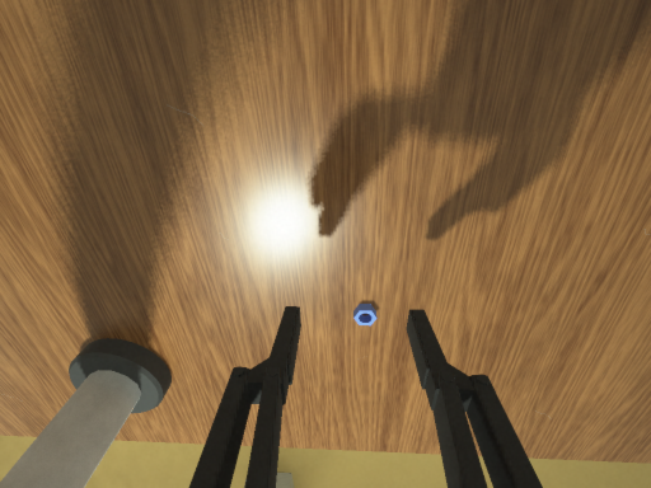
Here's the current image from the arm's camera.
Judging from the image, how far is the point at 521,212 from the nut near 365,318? Approximately 13.7 cm
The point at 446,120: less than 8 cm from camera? No
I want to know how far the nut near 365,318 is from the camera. Approximately 25.4 cm
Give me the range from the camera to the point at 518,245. Approximately 21.6 cm
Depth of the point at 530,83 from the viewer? Approximately 16.7 cm
